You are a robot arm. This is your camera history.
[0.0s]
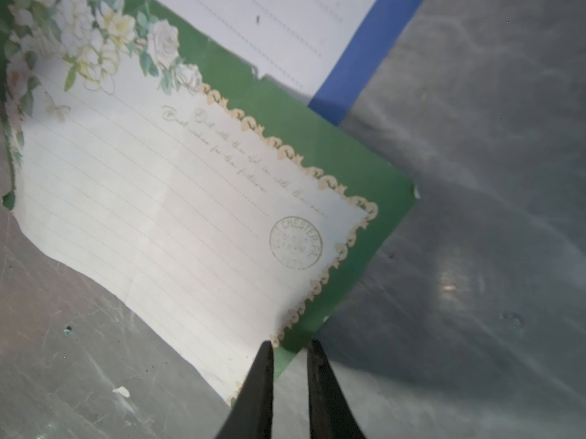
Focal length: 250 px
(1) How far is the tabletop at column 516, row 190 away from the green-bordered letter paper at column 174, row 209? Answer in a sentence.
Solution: The direct distance between the tabletop at column 516, row 190 and the green-bordered letter paper at column 174, row 209 works out to 12.0 centimeters.
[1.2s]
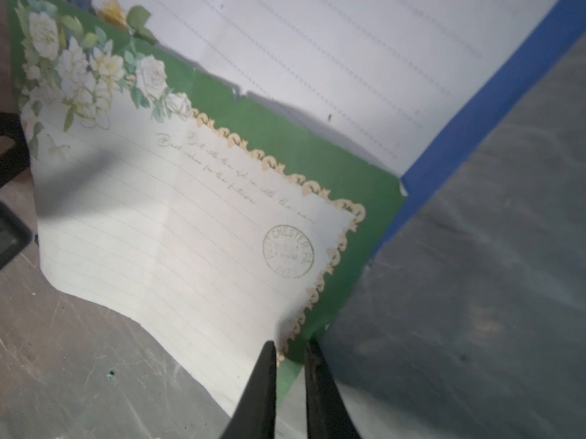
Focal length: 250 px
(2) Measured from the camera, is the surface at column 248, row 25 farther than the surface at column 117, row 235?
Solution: No
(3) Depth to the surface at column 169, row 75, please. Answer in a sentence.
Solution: Seen from the camera, the surface at column 169, row 75 lies at a depth of 9.3 centimeters.
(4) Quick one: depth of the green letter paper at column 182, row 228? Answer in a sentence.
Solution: The scene depth at the green letter paper at column 182, row 228 is 11.0 centimeters.
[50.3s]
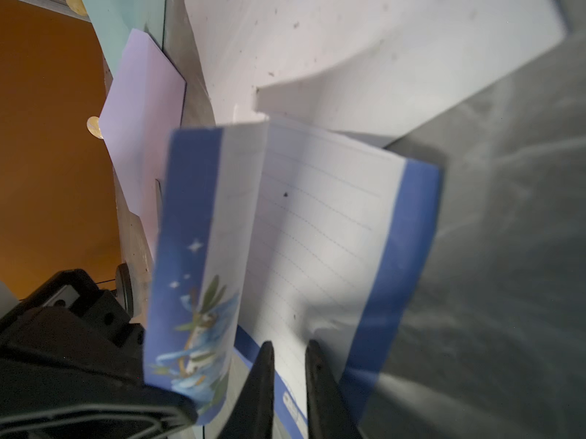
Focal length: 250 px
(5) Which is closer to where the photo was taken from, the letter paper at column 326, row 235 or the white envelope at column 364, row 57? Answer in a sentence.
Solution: From the camera's viewpoint, the closer of the letter paper at column 326, row 235 and the white envelope at column 364, row 57 is the white envelope.
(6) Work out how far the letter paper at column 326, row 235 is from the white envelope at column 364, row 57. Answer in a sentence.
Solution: The vector from the letter paper at column 326, row 235 to the white envelope at column 364, row 57 has a length of 5.1 centimeters.
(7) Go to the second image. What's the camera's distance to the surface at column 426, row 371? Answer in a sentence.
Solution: The surface at column 426, row 371 is at a depth of 8.4 centimeters.
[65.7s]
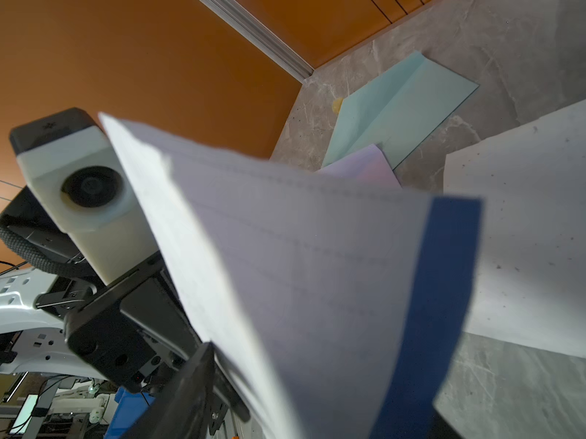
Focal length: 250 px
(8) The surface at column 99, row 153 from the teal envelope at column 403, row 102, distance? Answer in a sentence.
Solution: A straight line from the surface at column 99, row 153 to the teal envelope at column 403, row 102 would be 38.0 centimeters long.
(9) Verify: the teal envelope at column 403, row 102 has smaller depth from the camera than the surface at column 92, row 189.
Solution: No
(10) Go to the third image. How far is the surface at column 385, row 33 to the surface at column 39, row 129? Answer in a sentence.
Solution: A string stretched from the surface at column 385, row 33 to the surface at column 39, row 129 would measure 76.9 centimeters.
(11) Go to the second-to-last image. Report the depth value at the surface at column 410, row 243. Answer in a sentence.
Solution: Looking through the camera, the surface at column 410, row 243 is about 6.6 centimeters away.
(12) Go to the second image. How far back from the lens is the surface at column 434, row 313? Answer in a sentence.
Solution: The camera's distance to the surface at column 434, row 313 comes out to 8.0 centimeters.
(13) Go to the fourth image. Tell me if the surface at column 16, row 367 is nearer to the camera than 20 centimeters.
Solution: No
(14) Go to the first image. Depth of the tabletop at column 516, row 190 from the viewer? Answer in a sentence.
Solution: The tabletop at column 516, row 190 appears at a camera distance of 7.0 centimeters.
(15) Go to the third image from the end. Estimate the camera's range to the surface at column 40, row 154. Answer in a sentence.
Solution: Relative to the camera, the surface at column 40, row 154 sits at a depth of 12.1 centimeters.
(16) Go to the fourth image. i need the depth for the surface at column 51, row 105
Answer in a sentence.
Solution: The surface at column 51, row 105 sits 58.0 centimeters from the camera.
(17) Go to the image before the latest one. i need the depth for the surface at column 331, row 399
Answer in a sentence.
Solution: The estimated depth of the surface at column 331, row 399 from the camera is 6.7 centimeters.
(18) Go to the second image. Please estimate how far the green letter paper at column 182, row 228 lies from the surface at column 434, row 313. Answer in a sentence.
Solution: Between the green letter paper at column 182, row 228 and the surface at column 434, row 313, the distance is 10.2 centimeters.
